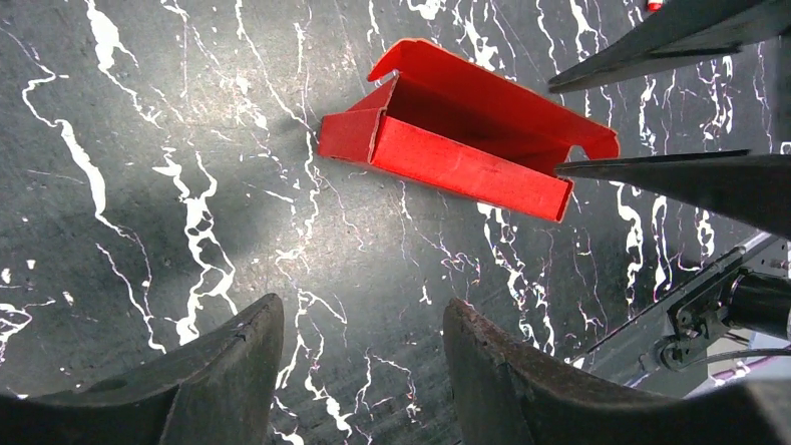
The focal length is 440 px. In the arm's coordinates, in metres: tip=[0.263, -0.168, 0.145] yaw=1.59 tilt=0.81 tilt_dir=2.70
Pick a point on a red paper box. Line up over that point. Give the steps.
Red paper box: pixel (451, 107)
Where the gripper would land: (275, 241)
Gap right in the picture ≈ 0.076 m
Gap up in the picture ≈ 0.075 m
Picture right, in the arm's axes = (cos(yaw), sin(yaw)) = (cos(1.59), sin(1.59)) = (-0.019, 1.000)
Picture up, in the arm's axes = (-sin(yaw), cos(yaw)) = (-1.000, -0.019)
Move = gap right × picture right + gap up × picture up = 0.076 × (-0.019, 1.000) + 0.075 × (-1.000, -0.019) = (-0.076, 0.075) m
Target = tip + move = (0.263, -0.168) + (-0.076, 0.075) = (0.187, -0.093) m
Length of the move = √((-0.076)² + 0.075²) = 0.107 m
Already lined up (within 0.02 m)? 0.107 ≥ 0.02, so no
